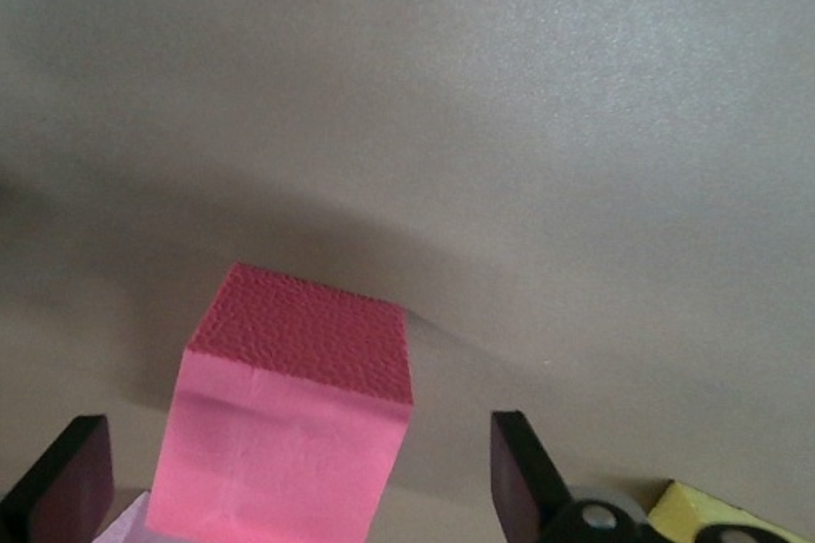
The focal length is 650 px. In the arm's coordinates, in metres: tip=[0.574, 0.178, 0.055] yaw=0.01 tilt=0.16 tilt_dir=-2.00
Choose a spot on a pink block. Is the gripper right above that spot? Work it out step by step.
Pink block: at (291, 410)
Going straight down, the gripper lands at: (301, 421)
Gap right in the picture ≈ -0.003 m
Gap up in the picture ≈ 0.004 m
Picture right, in the arm's axes = (cos(yaw), sin(yaw)) = (cos(0.01), sin(0.01)) = (1.000, 0.010)
Picture up, in the arm's axes = (-sin(yaw), cos(yaw)) = (-0.010, 1.000)
Move = gap right · picture right + gap up · picture up = -0.003 · (1.000, 0.010) + 0.004 · (-0.010, 1.000) = (-0.003, 0.004) m
New position = tip + move = (0.574, 0.178) + (-0.003, 0.004) = (0.571, 0.182) m
Length of the move = √((-0.003)² + 0.004²) = 0.005 m
Lined up (within 0.02 m)? 0.005 < 0.02, so yes
